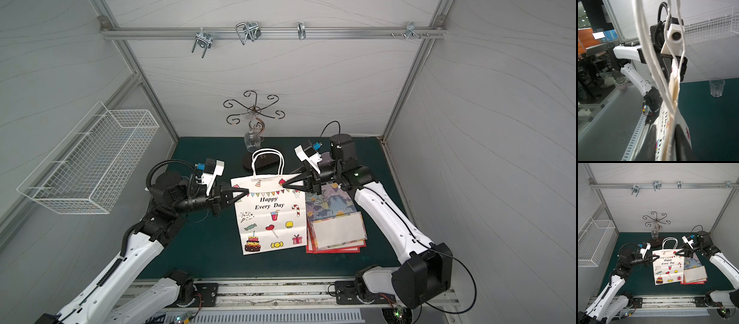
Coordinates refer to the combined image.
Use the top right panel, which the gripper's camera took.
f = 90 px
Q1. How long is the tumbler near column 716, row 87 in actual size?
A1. About 0.115 m.

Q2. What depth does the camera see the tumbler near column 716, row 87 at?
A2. 0.547 m from the camera.

